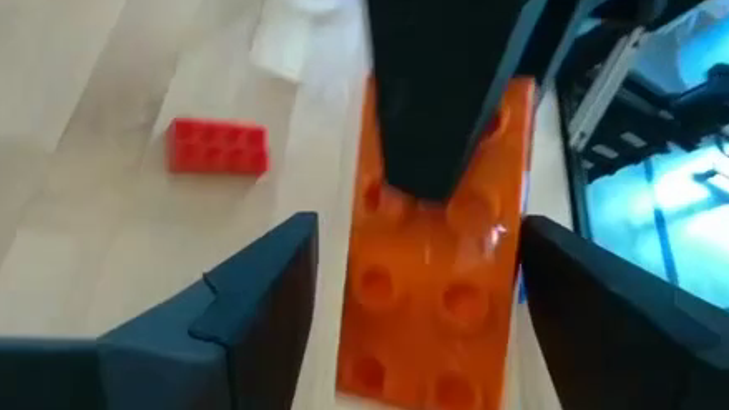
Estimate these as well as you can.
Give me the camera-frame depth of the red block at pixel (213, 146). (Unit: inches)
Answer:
approx. 14.2 inches
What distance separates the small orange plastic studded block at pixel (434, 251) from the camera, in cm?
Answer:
approx. 10.0 centimeters
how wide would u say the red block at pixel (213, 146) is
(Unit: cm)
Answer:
approx. 3.4 centimeters
